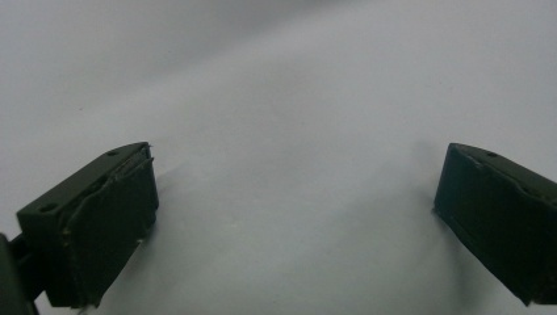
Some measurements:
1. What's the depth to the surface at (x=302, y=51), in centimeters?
12.4 cm.
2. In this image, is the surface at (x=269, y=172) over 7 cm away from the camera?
Yes.
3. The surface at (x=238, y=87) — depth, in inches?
4.6 in.
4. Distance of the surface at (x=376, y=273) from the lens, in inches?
3.6 in.
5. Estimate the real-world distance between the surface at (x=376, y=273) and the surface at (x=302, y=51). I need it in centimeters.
9.2 cm.
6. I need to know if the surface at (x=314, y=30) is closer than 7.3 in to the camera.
Yes.
